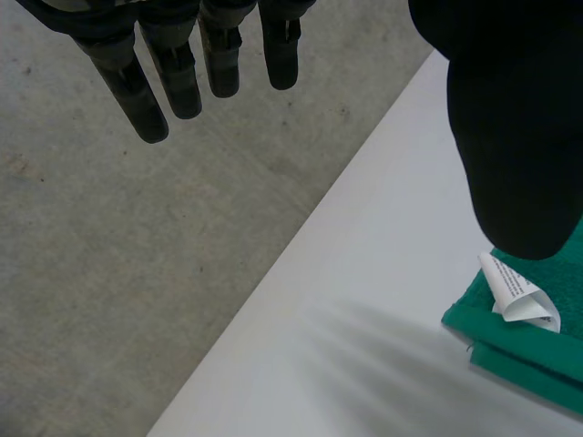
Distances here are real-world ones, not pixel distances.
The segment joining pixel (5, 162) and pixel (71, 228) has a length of 12.8 cm.
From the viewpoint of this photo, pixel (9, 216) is 51.6 cm away.
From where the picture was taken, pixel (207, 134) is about 62.7 cm away.
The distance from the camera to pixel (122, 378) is 57.8 cm.
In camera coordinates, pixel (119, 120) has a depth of 57.2 cm.
